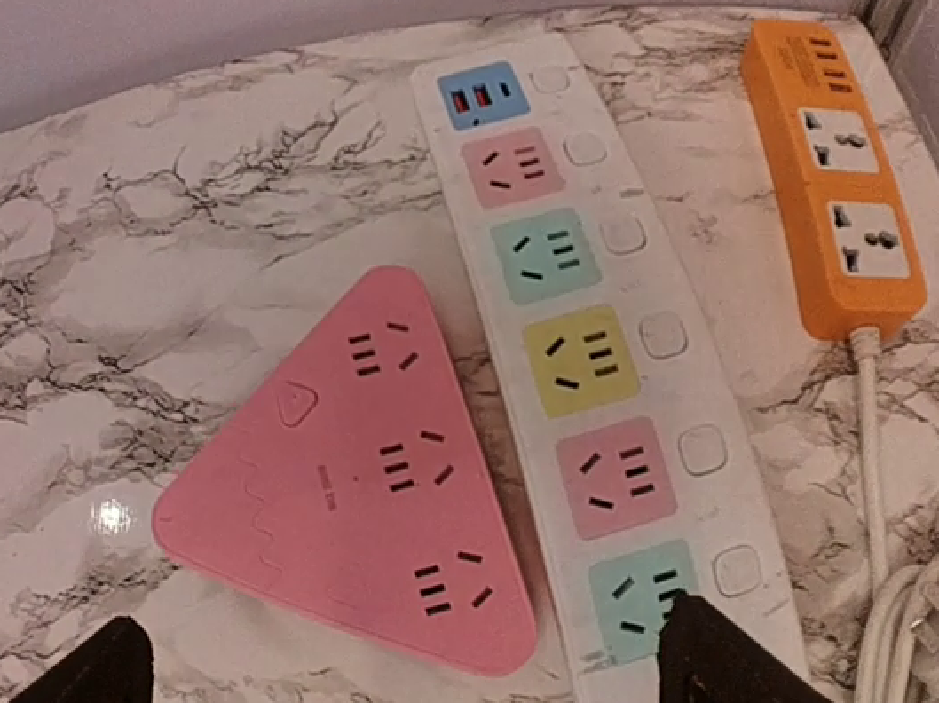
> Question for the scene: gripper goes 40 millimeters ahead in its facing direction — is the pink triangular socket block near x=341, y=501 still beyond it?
Yes.
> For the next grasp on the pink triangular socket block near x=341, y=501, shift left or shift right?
Left.
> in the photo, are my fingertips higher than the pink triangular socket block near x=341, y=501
No.
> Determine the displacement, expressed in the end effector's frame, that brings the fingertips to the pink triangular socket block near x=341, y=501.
Left by 17 millimeters, then down by 43 millimeters, then forward by 92 millimeters.
